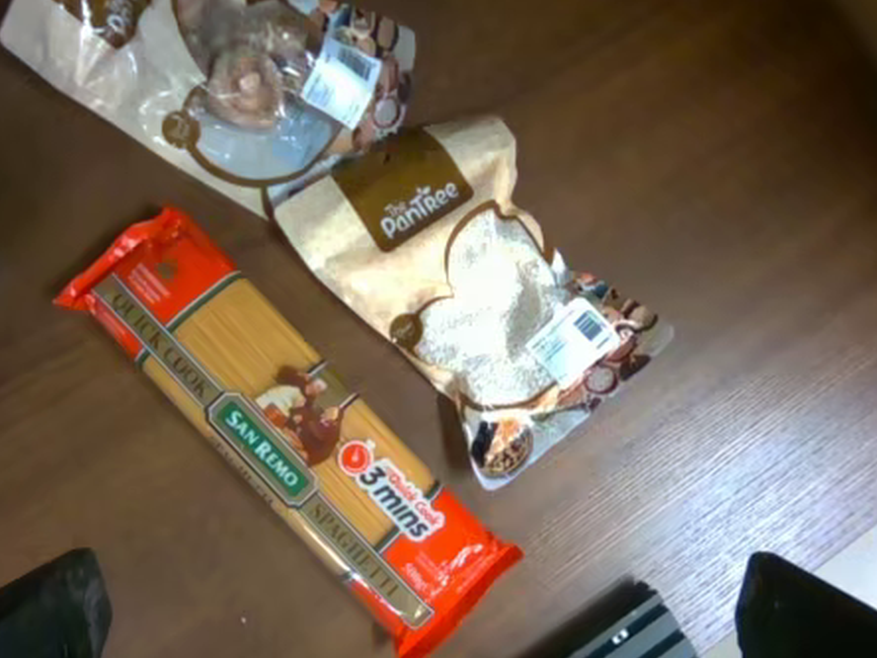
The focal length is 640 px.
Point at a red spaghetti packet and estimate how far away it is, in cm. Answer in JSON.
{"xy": [326, 465], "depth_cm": 38.2}
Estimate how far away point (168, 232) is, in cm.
39.5
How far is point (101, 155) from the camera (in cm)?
42.0
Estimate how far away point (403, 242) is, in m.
0.408
